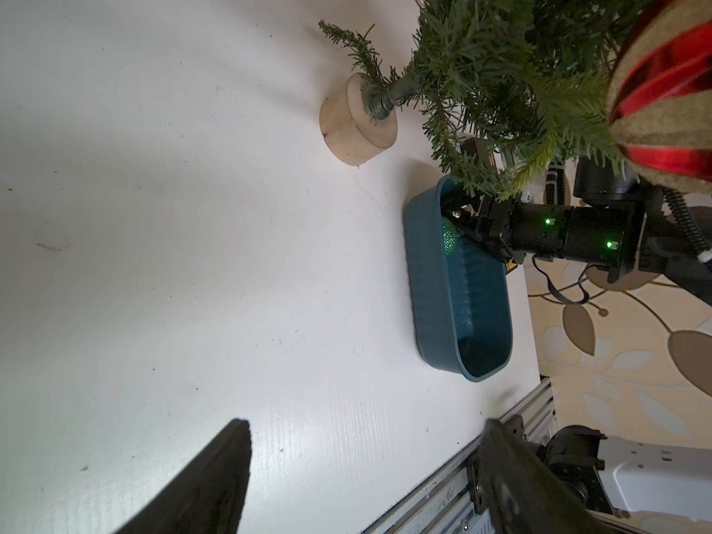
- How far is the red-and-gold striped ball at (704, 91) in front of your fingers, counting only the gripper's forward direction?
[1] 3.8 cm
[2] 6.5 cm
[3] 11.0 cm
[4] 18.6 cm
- [1]
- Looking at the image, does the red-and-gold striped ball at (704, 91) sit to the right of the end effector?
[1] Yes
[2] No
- [1]
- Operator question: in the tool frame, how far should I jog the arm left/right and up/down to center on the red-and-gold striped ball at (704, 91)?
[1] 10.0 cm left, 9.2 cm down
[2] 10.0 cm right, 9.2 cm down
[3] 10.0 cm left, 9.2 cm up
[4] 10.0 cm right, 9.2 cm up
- [4]
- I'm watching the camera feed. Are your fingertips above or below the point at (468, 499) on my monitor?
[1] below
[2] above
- [2]
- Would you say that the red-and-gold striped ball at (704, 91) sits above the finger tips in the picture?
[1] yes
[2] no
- [1]
